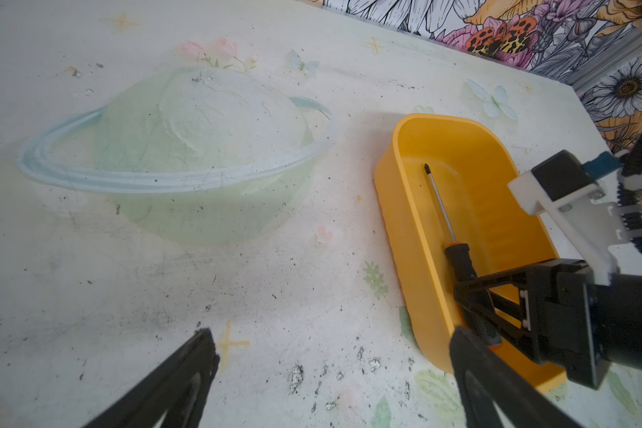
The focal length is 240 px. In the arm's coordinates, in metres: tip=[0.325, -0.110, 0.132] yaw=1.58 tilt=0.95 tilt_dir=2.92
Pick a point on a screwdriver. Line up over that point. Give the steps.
Screwdriver: at (457, 248)
Spot straight below the gripper: (287, 339)
Offset right in the picture ≈ 0.180 m
Offset up in the picture ≈ 0.082 m
Picture right, in the arm's axes = (cos(yaw), sin(yaw)) = (cos(1.58), sin(1.58)) = (-0.009, 1.000)
Picture up, in the arm's axes = (-sin(yaw), cos(yaw)) = (-1.000, -0.009)
Move = offset right · picture right + offset up · picture up = 0.180 · (-0.009, 1.000) + 0.082 · (-1.000, -0.009) = (-0.084, 0.179) m
New position = tip + move = (0.325, -0.110) + (-0.084, 0.179) = (0.241, 0.069) m
Distance to move = √((-0.084)² + 0.179²) = 0.198 m
Lined up before moving (within 0.02 m)? 0.198 ≥ 0.02, so no
